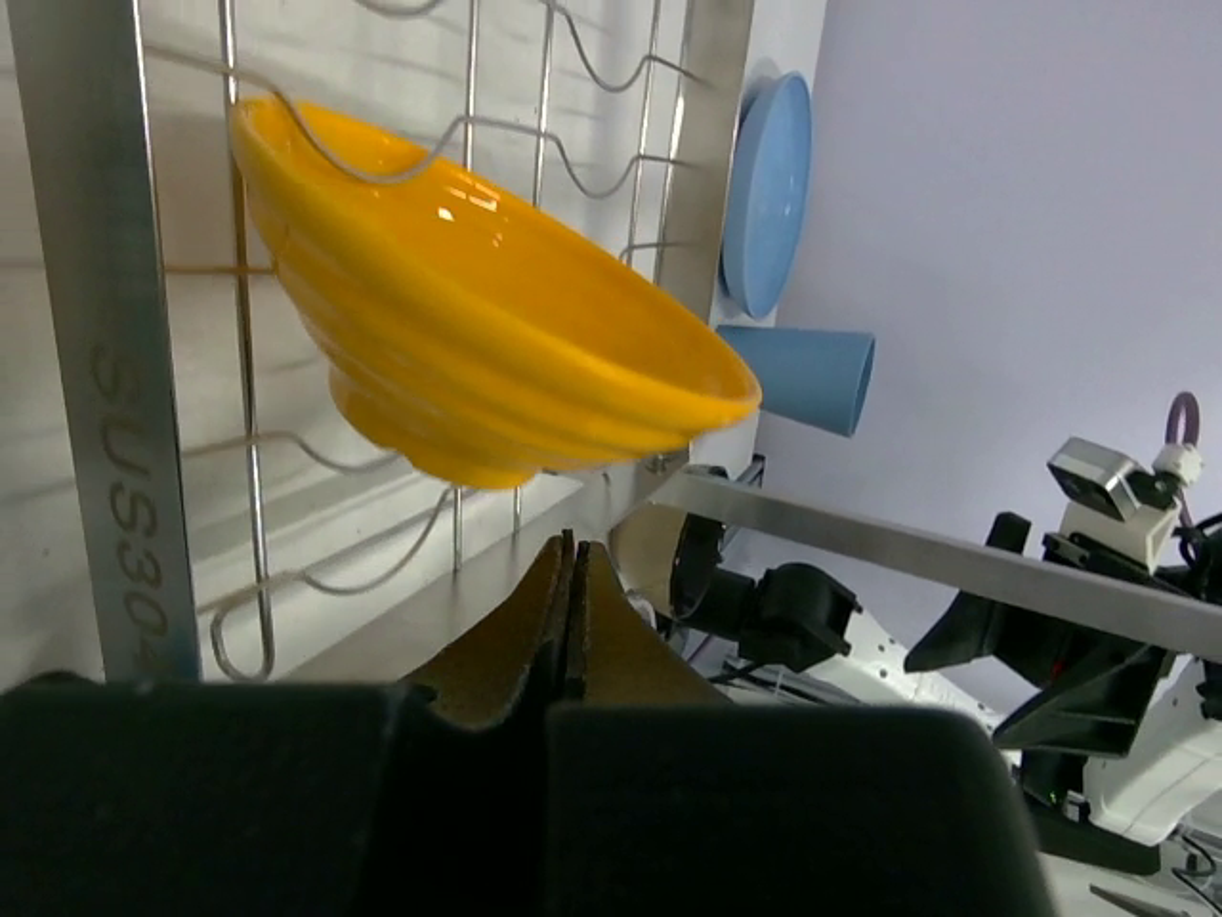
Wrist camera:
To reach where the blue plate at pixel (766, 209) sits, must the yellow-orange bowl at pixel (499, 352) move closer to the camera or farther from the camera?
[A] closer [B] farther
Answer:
B
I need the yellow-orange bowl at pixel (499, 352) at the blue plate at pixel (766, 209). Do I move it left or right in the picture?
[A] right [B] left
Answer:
A
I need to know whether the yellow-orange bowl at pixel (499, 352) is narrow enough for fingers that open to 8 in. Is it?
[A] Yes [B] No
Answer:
A
